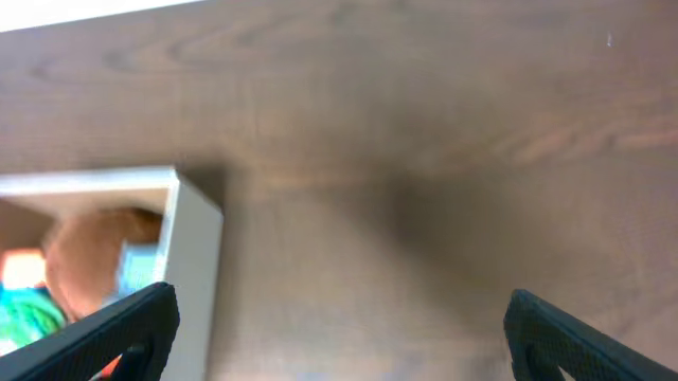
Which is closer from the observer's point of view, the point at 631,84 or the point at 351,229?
the point at 351,229

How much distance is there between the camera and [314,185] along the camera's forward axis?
384 millimetres

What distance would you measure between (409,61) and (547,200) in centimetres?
23.3

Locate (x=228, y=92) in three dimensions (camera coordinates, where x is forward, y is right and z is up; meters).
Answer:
(0.450, -0.141, 0.127)

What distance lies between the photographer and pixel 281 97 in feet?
1.439

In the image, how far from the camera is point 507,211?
352 millimetres

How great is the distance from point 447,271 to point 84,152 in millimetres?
457

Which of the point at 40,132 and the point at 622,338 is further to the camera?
the point at 40,132

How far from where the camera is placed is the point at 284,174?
1.293 feet

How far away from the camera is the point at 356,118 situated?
416 millimetres

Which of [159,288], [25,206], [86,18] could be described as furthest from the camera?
[86,18]

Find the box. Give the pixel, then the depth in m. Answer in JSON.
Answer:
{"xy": [199, 276], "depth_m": 0.310}

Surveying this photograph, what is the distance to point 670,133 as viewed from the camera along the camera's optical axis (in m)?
0.370

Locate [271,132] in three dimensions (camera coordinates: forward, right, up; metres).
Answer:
(0.418, -0.078, 0.068)

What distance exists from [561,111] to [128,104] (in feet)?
1.784

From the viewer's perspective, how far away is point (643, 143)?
368 millimetres

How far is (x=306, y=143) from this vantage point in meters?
0.408

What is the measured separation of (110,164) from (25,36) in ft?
1.028
